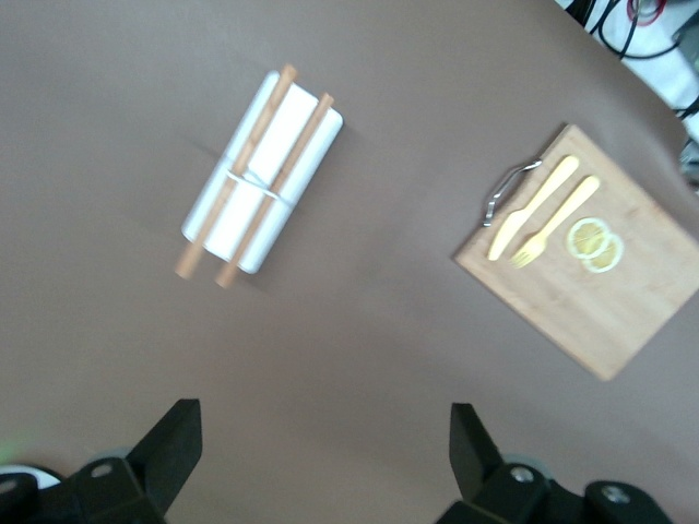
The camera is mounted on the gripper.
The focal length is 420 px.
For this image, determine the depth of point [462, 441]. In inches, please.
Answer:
Around 5.2 in.
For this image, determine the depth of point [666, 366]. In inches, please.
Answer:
Around 26.9 in.
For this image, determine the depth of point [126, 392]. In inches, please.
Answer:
Around 23.9 in.
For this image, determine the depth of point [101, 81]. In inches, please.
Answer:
Around 19.9 in.
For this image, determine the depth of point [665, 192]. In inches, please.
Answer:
Around 23.8 in.
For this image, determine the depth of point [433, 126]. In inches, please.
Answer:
Around 21.8 in.
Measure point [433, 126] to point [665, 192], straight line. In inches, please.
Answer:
~14.1 in
